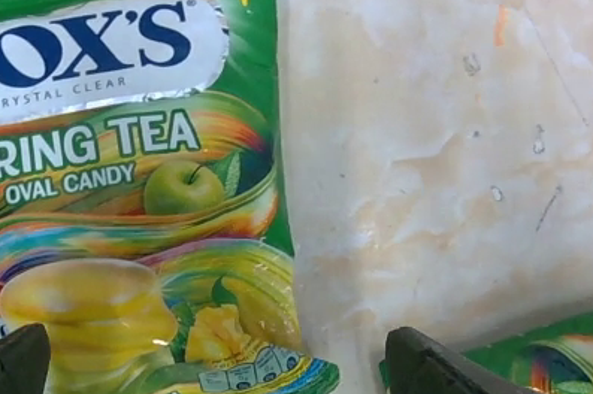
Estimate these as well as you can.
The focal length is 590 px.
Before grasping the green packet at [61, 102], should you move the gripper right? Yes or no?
No.
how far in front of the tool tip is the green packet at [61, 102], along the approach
0.056m or so.
